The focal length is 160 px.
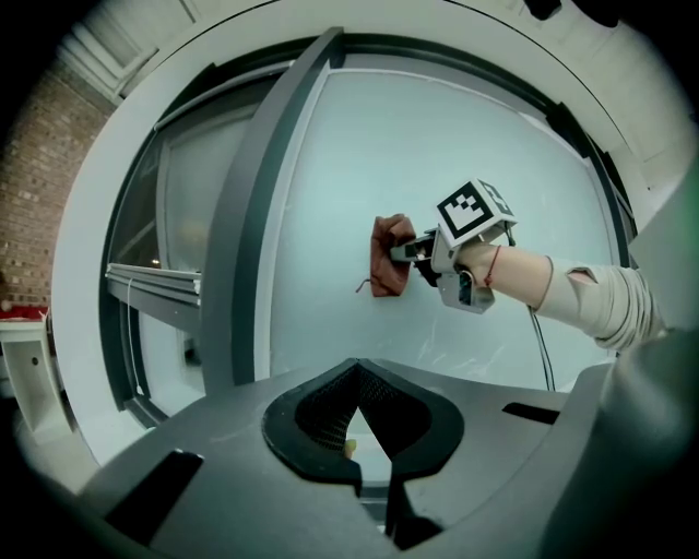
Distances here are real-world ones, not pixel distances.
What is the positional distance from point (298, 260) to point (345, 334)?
18.2cm

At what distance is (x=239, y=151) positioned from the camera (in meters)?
0.241

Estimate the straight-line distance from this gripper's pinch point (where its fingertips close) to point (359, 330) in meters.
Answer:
0.214

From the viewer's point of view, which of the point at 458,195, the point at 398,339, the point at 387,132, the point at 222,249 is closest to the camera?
the point at 458,195

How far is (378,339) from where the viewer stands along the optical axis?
0.315 meters

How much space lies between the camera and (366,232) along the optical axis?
0.336 m

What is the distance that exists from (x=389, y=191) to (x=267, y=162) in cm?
26.1

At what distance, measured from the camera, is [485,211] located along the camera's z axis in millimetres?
142

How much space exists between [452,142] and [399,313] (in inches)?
19.66

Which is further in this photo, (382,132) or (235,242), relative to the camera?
(382,132)

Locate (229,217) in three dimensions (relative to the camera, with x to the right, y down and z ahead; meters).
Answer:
(-0.204, -0.102, 0.230)

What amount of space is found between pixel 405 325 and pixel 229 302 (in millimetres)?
318

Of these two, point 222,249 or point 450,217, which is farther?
point 222,249

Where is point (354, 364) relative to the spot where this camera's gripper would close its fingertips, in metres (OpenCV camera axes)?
(-0.007, 0.001, -0.013)

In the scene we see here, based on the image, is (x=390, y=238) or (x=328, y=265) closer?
(x=390, y=238)

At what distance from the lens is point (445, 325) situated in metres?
0.310

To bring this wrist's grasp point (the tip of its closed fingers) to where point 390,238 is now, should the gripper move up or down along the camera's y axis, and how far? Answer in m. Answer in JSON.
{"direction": "up", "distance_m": 0.119}

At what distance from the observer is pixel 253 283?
27.7cm

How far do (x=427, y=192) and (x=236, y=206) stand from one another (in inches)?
15.39

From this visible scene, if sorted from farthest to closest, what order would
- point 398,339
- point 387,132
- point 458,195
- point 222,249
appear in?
point 387,132 > point 398,339 > point 222,249 > point 458,195

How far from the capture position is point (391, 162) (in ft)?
1.142

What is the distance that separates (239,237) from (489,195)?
34.3cm

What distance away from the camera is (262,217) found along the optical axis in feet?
0.922

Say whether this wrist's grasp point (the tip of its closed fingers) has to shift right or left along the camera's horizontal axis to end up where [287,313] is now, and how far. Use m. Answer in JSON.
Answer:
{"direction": "left", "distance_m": 0.143}

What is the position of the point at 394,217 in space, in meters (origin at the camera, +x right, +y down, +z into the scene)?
(0.068, -0.097, 0.249)

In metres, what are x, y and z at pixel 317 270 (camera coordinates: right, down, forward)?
(-0.071, -0.018, 0.334)

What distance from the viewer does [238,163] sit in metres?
0.237
